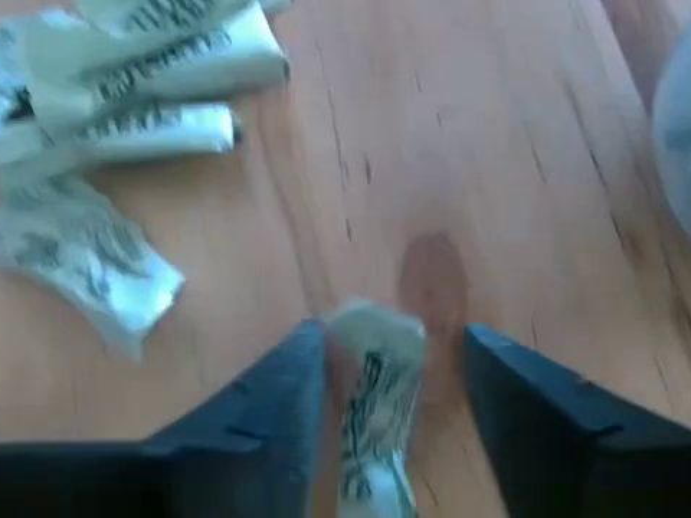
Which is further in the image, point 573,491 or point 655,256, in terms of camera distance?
point 655,256

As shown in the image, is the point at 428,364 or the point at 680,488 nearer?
the point at 680,488

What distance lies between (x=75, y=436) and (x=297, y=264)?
62 mm

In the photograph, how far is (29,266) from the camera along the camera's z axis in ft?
0.35

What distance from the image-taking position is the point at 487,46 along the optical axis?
11.2 cm

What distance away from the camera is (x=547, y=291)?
0.10 m

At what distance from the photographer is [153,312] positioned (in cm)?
10.1

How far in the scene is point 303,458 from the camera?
0.08 m

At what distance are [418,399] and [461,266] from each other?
30 mm

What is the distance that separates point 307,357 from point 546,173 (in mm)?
69

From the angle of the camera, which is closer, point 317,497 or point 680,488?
point 680,488

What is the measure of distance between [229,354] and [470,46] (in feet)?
0.30

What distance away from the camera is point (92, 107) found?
0.11 metres

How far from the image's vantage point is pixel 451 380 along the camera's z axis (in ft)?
0.33

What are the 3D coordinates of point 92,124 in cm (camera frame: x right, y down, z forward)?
(-5.9, -3.1, 10.9)

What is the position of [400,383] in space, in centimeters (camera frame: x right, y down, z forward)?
(1.2, 2.6, 9.7)

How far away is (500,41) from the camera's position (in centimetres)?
11.2

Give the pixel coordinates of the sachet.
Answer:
[373,387]
